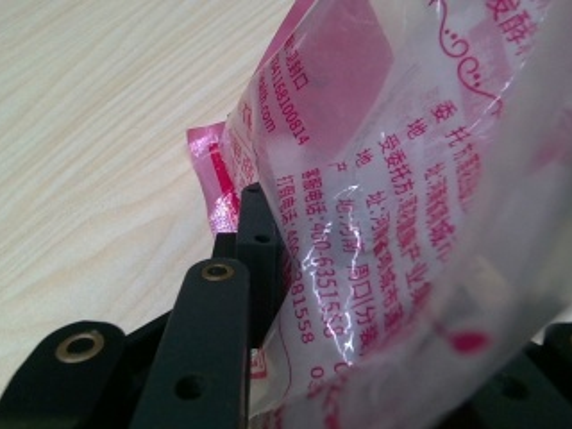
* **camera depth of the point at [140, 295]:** 15 centimetres.
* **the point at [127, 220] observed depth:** 16 centimetres.
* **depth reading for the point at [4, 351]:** 14 centimetres.
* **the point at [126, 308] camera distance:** 14 centimetres.
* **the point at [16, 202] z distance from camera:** 17 centimetres.
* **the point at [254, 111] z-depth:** 11 centimetres.
